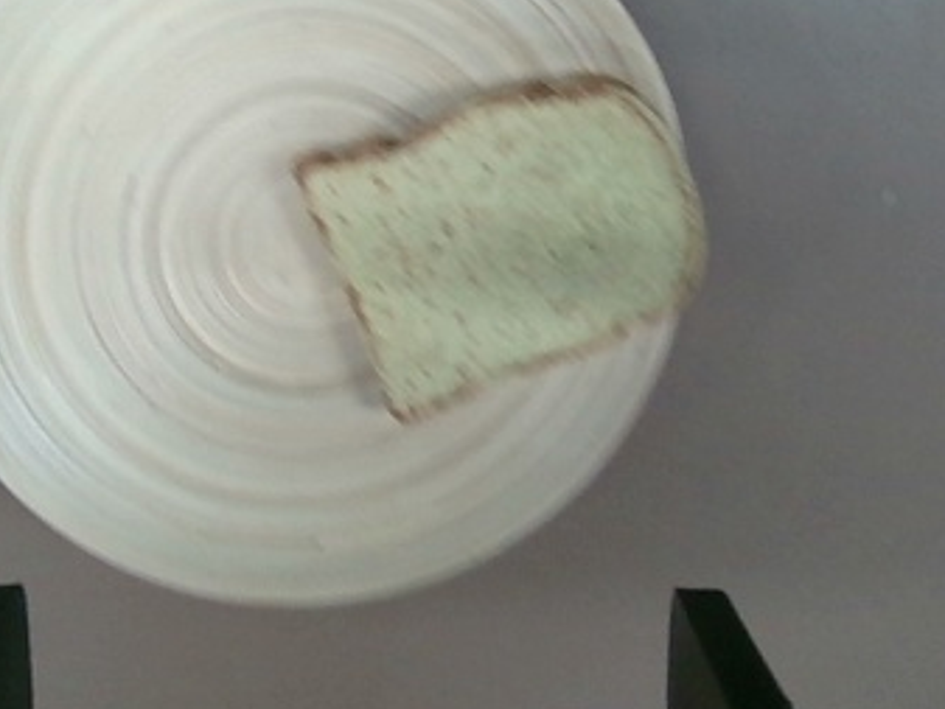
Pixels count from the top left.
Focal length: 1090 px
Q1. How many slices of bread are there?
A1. One slice

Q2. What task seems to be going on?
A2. A gripper seems to be picking up or placing a slice of bread on a plate.

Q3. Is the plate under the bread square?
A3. No, the plate is round.

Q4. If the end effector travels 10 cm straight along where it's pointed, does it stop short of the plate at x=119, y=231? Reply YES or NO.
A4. YES.

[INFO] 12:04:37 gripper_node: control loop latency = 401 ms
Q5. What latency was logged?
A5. 401 ms

